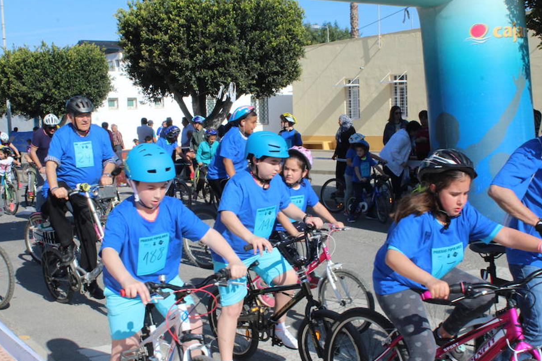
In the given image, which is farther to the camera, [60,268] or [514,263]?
[60,268]

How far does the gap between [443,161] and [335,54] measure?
2480 cm

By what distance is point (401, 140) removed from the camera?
10644 mm

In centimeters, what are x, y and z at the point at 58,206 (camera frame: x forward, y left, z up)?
(687, 231, -28)

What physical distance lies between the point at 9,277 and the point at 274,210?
3.36 meters

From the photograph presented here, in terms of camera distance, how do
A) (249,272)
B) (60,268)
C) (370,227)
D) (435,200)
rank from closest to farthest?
1. (435,200)
2. (249,272)
3. (60,268)
4. (370,227)

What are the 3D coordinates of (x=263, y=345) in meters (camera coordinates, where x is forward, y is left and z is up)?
(5.35, 0.06, -1.40)

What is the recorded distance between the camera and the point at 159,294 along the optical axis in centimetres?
321

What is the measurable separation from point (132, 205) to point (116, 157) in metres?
3.78

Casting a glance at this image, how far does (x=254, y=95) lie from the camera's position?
1029 inches

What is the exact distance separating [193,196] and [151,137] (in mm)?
2413

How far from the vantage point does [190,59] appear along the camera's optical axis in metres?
23.7

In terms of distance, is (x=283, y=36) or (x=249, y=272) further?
(x=283, y=36)

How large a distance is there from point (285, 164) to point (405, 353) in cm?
278

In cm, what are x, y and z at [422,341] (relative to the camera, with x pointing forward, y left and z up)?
(348, -83, -89)

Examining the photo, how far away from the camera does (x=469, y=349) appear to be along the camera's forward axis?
4.13 m

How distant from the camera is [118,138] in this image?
2002 cm

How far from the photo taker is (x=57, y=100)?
3584 centimetres

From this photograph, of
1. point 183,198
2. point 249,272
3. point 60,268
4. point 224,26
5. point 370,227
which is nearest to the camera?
point 249,272

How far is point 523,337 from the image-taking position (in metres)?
3.29

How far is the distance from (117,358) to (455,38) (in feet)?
22.8

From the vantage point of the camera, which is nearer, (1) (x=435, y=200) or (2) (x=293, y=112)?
(1) (x=435, y=200)

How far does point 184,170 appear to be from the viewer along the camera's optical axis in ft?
49.3
